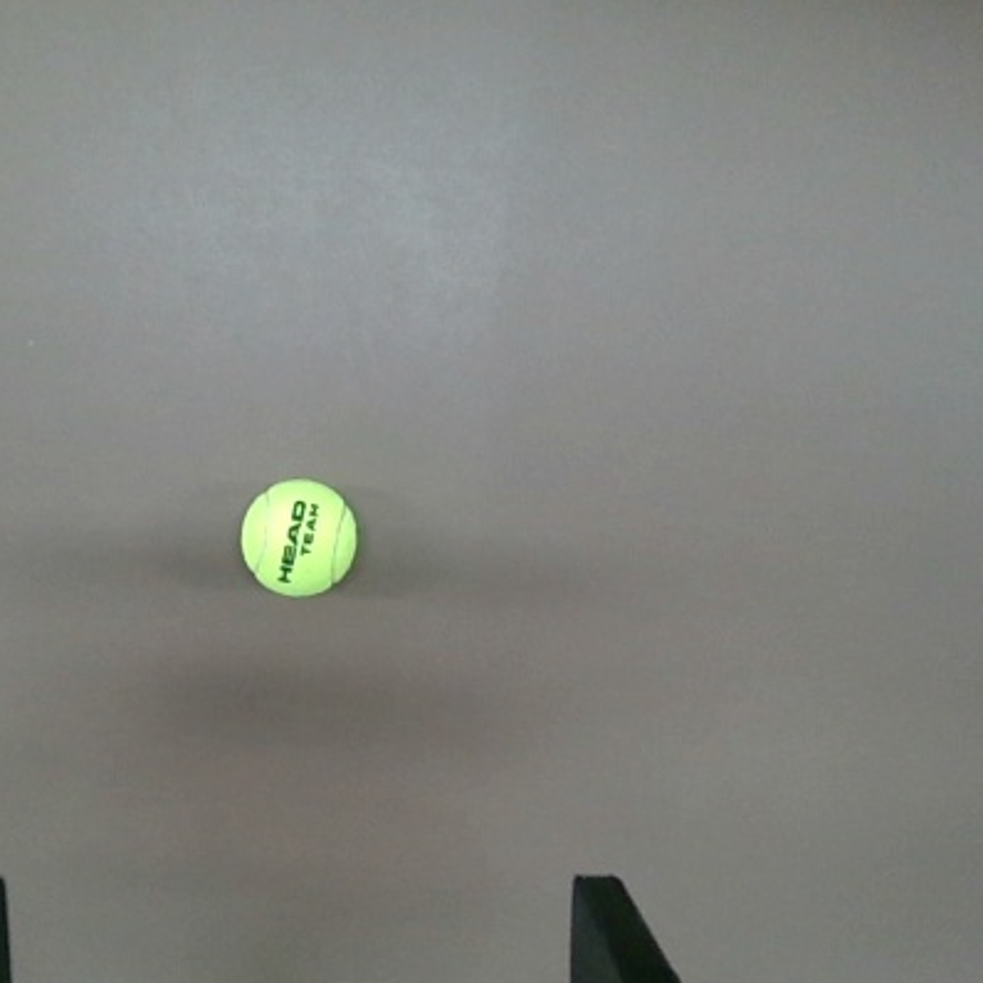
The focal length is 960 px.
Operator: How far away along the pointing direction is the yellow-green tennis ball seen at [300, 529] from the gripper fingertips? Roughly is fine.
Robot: The along-axis distance from the fingertips to the yellow-green tennis ball seen at [300, 529] works out to 36cm.
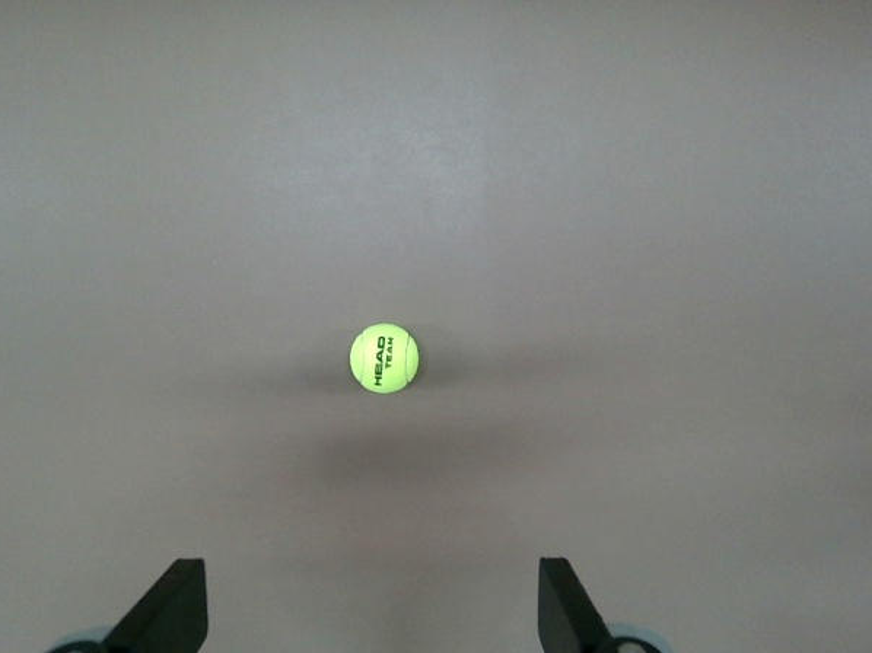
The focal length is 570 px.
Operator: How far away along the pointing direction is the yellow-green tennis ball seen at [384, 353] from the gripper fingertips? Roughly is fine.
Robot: The along-axis distance from the fingertips to the yellow-green tennis ball seen at [384, 353] works out to 36cm.
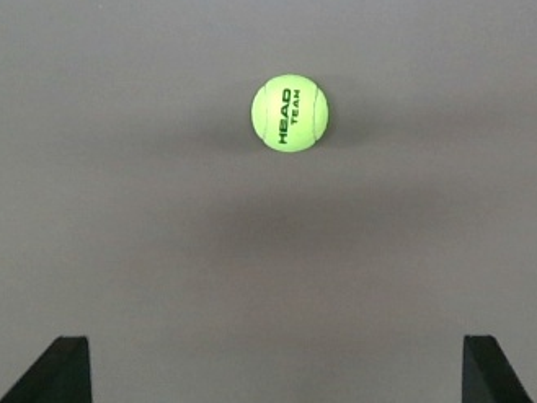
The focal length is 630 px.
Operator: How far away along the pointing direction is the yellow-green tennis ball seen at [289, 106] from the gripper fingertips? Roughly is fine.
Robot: The along-axis distance from the fingertips to the yellow-green tennis ball seen at [289, 106] works out to 36cm.
